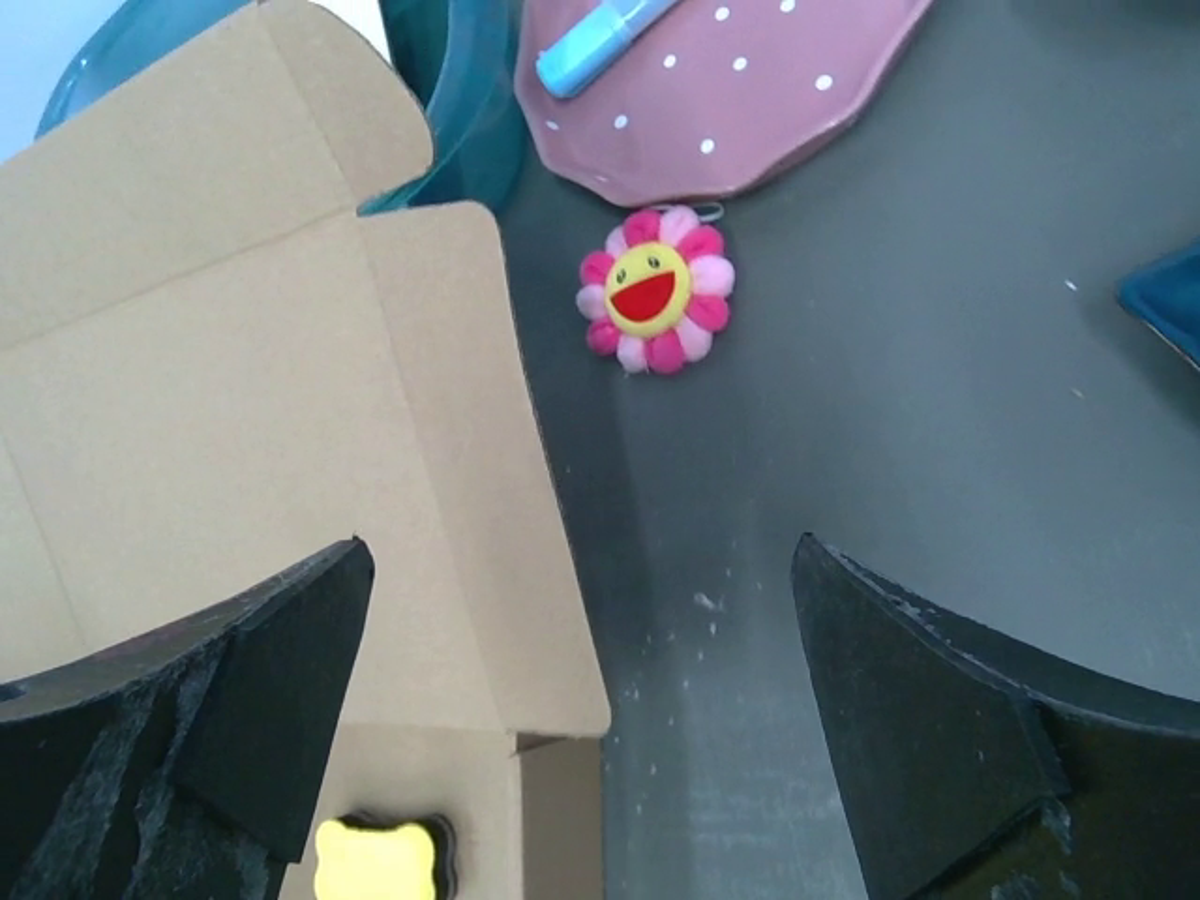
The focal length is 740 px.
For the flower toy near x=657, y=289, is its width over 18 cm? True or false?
False
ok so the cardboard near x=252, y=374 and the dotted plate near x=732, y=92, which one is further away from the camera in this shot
The dotted plate
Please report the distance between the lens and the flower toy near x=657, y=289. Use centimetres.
30.7 cm
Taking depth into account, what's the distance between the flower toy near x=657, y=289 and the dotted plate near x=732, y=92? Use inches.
3.7 in
